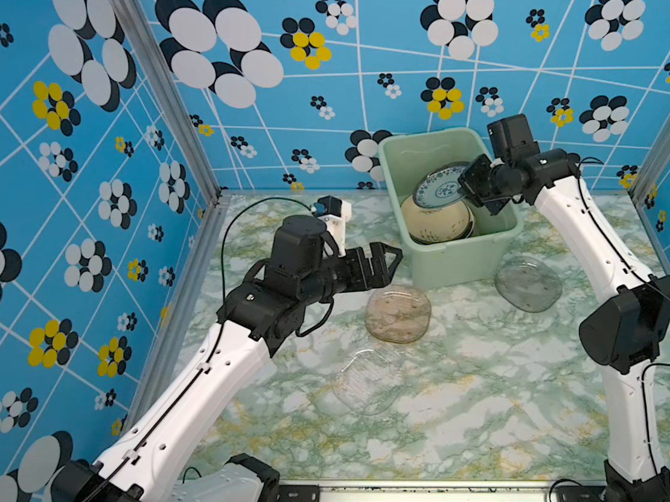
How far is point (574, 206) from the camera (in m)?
0.610
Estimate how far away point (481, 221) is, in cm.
113.5
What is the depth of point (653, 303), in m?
0.586
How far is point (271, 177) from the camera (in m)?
1.228
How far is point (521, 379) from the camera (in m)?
0.900
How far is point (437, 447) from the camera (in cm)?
82.1
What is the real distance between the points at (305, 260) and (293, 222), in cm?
5.1
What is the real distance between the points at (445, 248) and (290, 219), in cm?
38.2
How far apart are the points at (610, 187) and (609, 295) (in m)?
0.794
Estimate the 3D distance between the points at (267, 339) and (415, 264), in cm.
49.5
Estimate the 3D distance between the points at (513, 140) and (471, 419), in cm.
53.0
